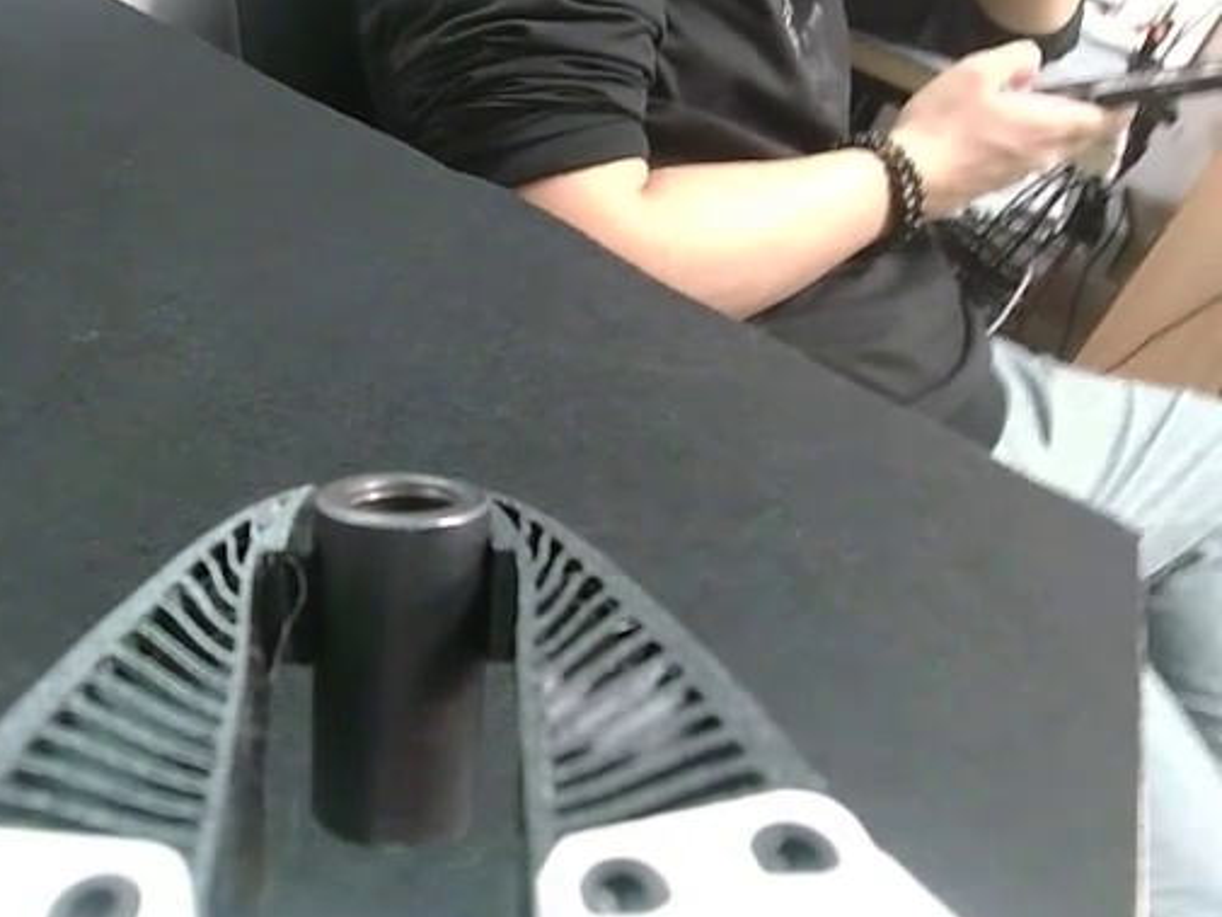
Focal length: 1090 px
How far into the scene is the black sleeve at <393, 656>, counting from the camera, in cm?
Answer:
12 centimeters
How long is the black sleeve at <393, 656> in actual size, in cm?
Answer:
4 centimeters
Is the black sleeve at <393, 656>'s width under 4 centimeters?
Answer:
yes
